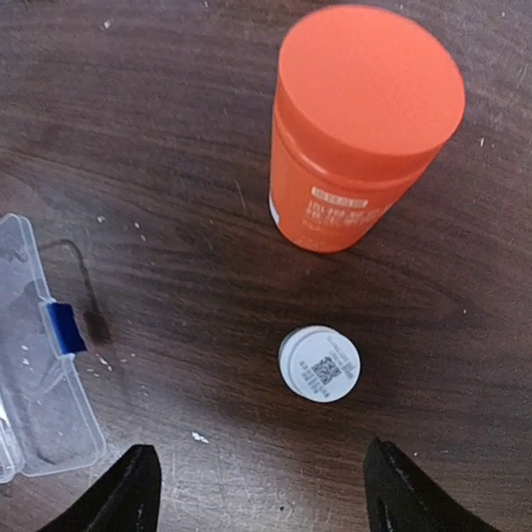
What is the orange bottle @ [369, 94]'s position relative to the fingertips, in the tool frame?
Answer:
Right 0.026 meters, up 0.091 meters, forward 0.030 meters
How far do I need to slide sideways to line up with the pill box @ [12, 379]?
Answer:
Left 0.139 meters
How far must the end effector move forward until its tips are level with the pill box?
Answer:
About 0.070 meters
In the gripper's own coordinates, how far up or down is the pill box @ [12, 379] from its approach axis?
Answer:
Down 0.043 meters
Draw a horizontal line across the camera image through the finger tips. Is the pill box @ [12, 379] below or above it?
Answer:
Above
